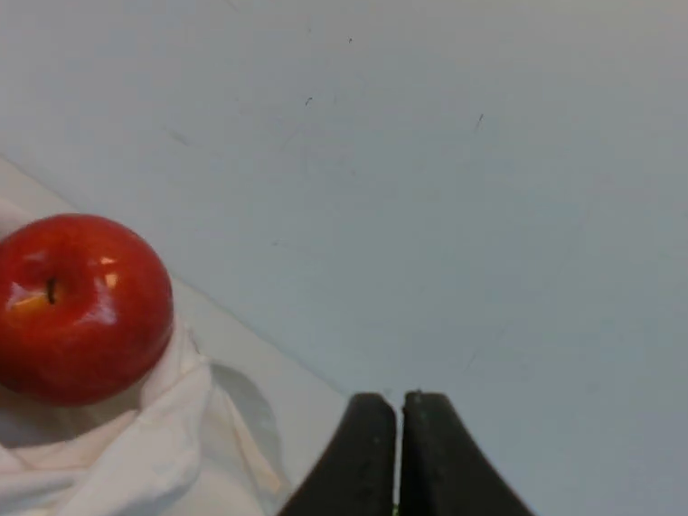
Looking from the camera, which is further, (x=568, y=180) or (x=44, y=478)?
(x=568, y=180)

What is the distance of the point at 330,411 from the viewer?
60.6 centimetres

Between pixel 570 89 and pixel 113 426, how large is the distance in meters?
0.351

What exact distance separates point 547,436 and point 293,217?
0.825ft

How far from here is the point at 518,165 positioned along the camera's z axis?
525mm

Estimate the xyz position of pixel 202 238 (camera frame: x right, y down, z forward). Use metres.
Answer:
(-0.100, -0.014, 0.582)

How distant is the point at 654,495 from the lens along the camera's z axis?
0.619 metres

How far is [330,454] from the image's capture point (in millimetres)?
95

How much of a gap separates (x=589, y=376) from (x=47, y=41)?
43.2 cm

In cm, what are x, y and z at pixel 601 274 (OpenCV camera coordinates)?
(17.5, 1.1, 54.7)

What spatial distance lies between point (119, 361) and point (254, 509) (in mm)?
197

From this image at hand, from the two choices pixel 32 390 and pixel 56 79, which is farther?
pixel 56 79

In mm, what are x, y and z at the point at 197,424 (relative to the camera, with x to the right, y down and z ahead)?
(-49, 56, 279)

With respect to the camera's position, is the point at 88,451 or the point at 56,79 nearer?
the point at 88,451

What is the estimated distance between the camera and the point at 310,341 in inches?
23.95

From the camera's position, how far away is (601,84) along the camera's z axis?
49.4 cm

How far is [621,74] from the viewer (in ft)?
1.607

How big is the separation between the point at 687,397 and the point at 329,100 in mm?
330

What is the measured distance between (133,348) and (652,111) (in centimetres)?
35.6

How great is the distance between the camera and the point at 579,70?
493 millimetres

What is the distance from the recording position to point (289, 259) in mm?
582
